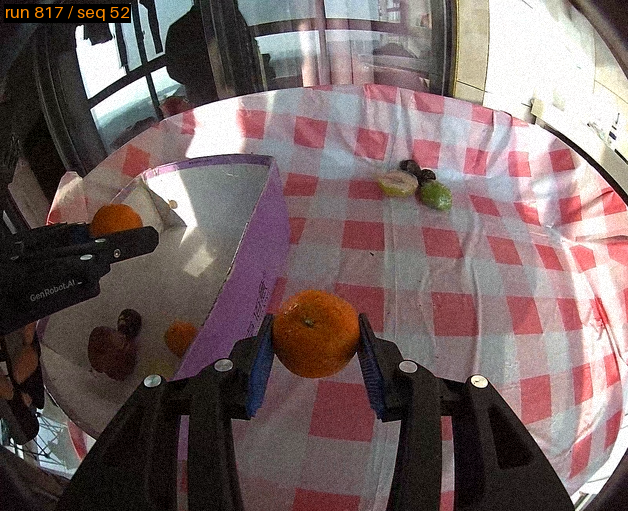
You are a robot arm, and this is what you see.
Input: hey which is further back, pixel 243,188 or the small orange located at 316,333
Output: pixel 243,188
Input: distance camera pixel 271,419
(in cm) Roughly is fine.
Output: 19
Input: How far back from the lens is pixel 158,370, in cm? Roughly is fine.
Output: 22
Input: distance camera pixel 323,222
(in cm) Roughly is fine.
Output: 35
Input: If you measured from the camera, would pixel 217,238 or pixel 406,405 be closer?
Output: pixel 406,405
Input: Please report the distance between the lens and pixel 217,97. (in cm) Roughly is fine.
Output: 39
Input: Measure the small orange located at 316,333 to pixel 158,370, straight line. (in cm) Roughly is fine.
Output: 24
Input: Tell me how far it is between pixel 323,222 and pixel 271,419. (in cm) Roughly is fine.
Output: 26
